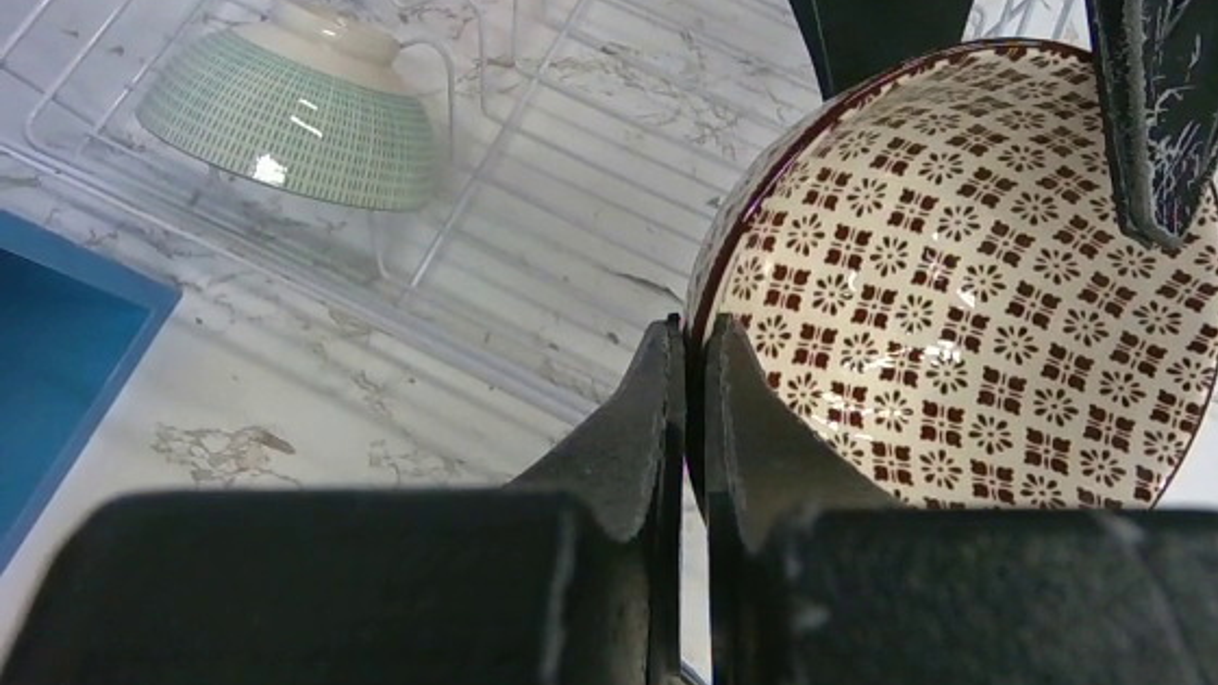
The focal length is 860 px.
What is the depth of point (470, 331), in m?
0.40
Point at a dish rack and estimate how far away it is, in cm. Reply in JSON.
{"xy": [605, 79], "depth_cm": 44.6}
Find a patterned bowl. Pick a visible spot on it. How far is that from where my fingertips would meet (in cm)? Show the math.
Where the fingertips would meet: pixel (699, 340), depth ≈ 14.9 cm
Patterned bowl: pixel (936, 283), depth ≈ 18.5 cm
Ahead = object depth - fingertip depth = 18.5 - 14.9 = 3.6 cm
Right of the fingertips ≈ 5.1 cm
Down from the fingertips ≈ -0.8 cm
Total distance = √(ahead² + right² + down²) = √(3.6² + 5.1² + (-0.8)²) = 6.3 cm
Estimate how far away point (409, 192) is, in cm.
33.3
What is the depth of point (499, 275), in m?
0.41
